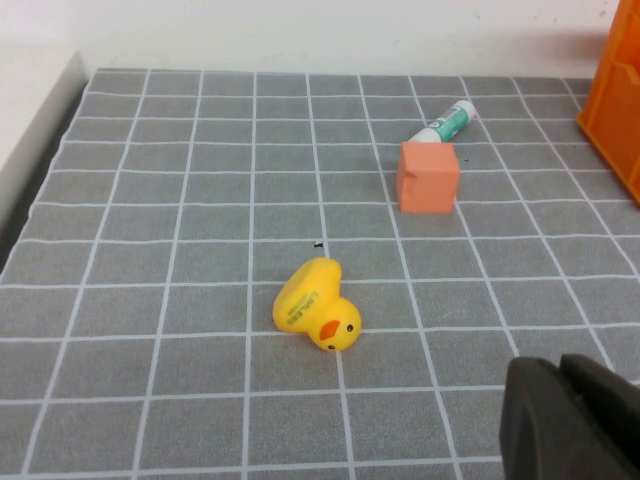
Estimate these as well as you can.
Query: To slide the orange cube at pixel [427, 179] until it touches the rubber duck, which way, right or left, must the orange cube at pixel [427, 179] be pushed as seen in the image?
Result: left
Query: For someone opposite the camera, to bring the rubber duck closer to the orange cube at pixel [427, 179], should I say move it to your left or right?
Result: left
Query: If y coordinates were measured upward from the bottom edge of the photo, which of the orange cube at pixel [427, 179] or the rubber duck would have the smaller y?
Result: the rubber duck
